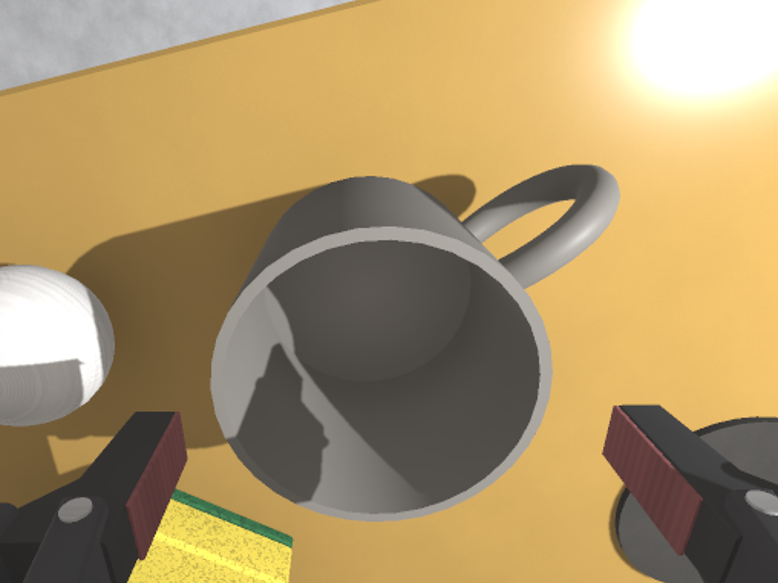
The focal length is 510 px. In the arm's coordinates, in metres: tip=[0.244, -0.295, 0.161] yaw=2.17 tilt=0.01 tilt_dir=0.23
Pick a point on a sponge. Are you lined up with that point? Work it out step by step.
Sponge: pixel (205, 579)
Spot straight below the gripper: (370, 279)
Gap right in the image ≈ -0.075 m
Gap up in the image ≈ -0.131 m
Image right, in the arm's axes = (cos(yaw), sin(yaw)) = (cos(2.17), sin(2.17)) = (-0.564, 0.826)
Image up, in the arm's axes = (-sin(yaw), cos(yaw)) = (-0.826, -0.564)
Move = gap right × image right + gap up × image up = -0.075 × (-0.564, 0.826) + (-0.131) × (-0.826, -0.564) = (0.151, 0.012) m
Goal = tip + move = (0.244, -0.295) + (0.151, 0.012) = (0.395, -0.283) m
Distance to move = √(0.151² + 0.012²) = 0.151 m
Lined up (within 0.02 m)? 0.151 ≥ 0.02, so no
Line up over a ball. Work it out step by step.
Ball: pixel (20, 345)
Spot straight below the gripper: (370, 279)
Gap right in the image ≈ -0.110 m
Gap up in the image ≈ -0.003 m
Image right, in the arm's axes = (cos(yaw), sin(yaw)) = (cos(2.17), sin(2.17)) = (-0.564, 0.826)
Image up, in the arm's axes = (-sin(yaw), cos(yaw)) = (-0.826, -0.564)
Move = gap right × image right + gap up × image up = -0.110 × (-0.564, 0.826) + (-0.003) × (-0.826, -0.564) = (0.065, -0.089) m
Goal = tip + move = (0.244, -0.295) + (0.065, -0.089) = (0.309, -0.384) m
Distance to move = √(0.065² + (-0.089)²) = 0.110 m
Lined up before the move (within 0.02 m)? 0.110 ≥ 0.02, so no
